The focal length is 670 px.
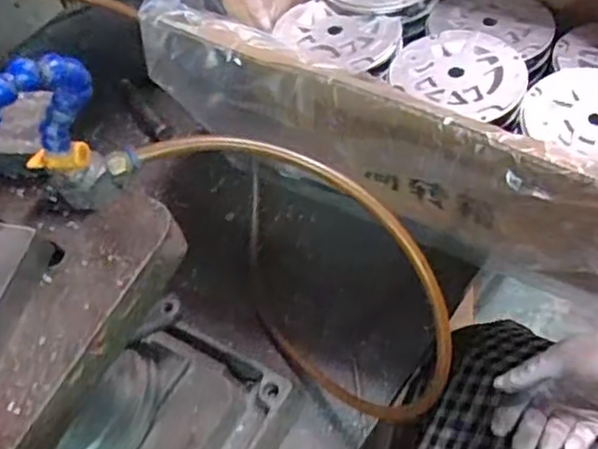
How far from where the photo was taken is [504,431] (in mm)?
595

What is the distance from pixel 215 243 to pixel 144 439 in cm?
32.9

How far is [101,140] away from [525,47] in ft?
2.002

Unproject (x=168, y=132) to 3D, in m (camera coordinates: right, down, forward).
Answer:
(-0.169, -0.125, 0.939)

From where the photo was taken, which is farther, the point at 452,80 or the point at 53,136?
the point at 452,80

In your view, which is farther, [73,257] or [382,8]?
[382,8]

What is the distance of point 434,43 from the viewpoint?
689 mm

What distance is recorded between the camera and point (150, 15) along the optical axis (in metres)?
0.587

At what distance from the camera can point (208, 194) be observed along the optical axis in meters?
0.884

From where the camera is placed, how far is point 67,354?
0.418 meters

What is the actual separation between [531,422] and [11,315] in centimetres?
42.8

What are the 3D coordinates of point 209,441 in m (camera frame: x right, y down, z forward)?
(-0.076, 0.195, 0.627)

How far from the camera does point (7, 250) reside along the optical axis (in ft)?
1.436

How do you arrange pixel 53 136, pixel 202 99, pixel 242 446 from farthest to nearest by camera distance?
pixel 242 446, pixel 202 99, pixel 53 136

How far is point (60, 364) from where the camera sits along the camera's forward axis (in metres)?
0.415

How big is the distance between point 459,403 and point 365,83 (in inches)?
13.48

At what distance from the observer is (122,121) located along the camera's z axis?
39.09 inches

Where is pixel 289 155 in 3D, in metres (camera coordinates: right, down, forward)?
(-0.004, -0.050, 0.484)

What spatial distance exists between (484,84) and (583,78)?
9.8 centimetres

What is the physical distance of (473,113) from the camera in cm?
62.2

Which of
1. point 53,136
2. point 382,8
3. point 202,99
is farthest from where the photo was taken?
point 382,8

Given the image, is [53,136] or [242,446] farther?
[242,446]

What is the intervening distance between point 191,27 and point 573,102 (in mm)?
355
